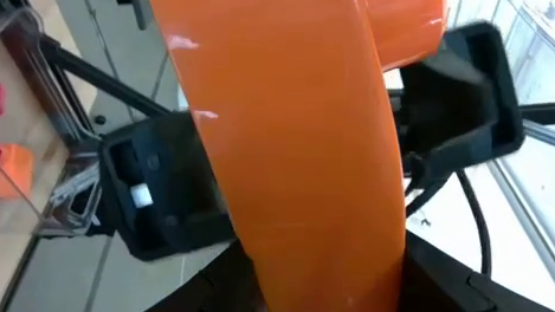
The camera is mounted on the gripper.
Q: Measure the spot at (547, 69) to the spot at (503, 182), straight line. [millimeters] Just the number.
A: 884
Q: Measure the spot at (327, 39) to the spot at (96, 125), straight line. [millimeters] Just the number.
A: 748
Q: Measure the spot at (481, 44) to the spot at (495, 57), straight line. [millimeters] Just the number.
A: 9
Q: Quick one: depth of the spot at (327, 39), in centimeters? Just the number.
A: 6.8
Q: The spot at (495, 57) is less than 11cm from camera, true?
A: No.
